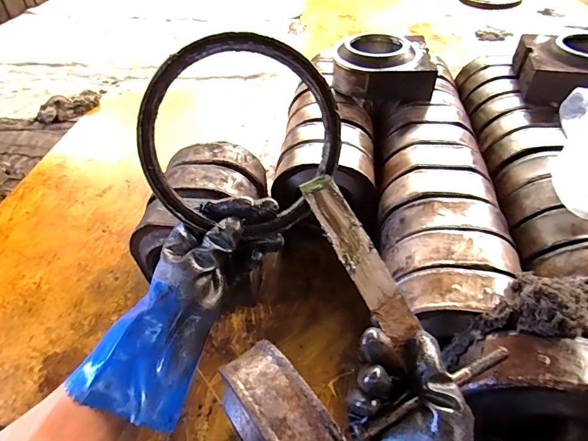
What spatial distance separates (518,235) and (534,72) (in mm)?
544

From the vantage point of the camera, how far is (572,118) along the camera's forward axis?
1019 mm

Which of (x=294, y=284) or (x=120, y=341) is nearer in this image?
(x=120, y=341)

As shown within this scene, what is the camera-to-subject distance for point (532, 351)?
1.935 feet

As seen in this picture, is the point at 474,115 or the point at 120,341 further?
the point at 474,115

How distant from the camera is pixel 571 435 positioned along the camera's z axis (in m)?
0.640

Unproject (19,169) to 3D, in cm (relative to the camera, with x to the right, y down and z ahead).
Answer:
(-111.7, -20.8, 153.7)

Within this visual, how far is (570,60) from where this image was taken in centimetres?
109.4

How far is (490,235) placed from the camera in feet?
2.572

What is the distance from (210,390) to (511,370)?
0.627 metres

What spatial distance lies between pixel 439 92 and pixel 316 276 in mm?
705

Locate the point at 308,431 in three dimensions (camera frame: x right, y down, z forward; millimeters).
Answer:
(21, 297, 525)

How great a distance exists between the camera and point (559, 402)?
22.34 inches

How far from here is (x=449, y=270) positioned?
0.715 metres

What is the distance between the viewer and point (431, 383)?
1.002 feet

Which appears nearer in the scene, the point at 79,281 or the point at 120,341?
the point at 120,341

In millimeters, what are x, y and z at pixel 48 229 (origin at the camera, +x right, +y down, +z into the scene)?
(-833, 30, 1279)

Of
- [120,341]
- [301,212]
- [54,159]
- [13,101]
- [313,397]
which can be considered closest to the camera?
[120,341]

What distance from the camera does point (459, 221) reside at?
31.23 inches

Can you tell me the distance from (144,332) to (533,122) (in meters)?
1.168

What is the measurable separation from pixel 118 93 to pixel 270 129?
3.173 ft

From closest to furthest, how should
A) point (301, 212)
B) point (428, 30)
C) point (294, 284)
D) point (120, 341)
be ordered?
point (120, 341)
point (301, 212)
point (294, 284)
point (428, 30)

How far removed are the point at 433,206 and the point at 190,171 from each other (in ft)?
1.953
